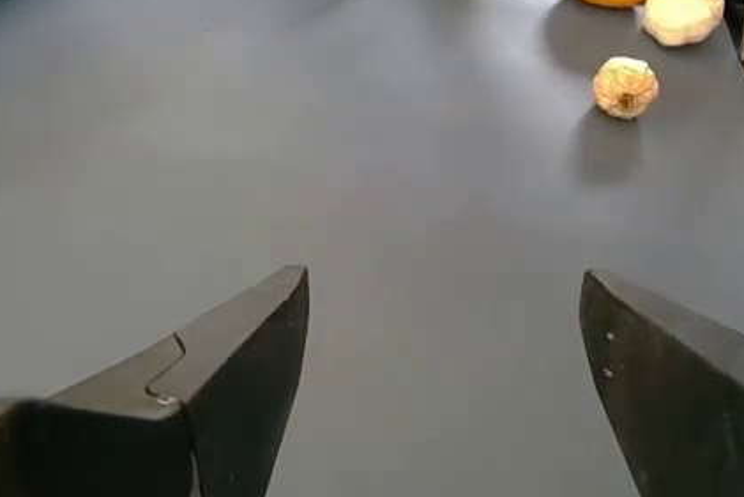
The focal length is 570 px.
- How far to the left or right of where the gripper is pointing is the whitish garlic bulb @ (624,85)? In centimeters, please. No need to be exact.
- 14 centimeters right or so.
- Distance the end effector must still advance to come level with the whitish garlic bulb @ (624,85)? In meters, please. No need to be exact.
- About 0.27 meters along the axis.
